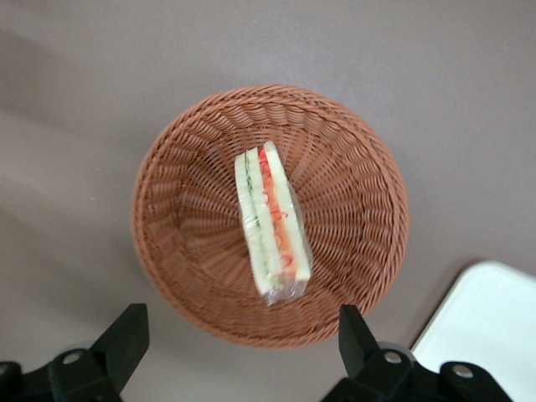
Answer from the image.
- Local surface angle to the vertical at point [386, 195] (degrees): 23
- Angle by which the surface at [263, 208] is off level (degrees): 42
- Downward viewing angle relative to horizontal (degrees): 76
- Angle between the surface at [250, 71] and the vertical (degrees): 90
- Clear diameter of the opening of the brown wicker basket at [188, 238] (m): 0.275
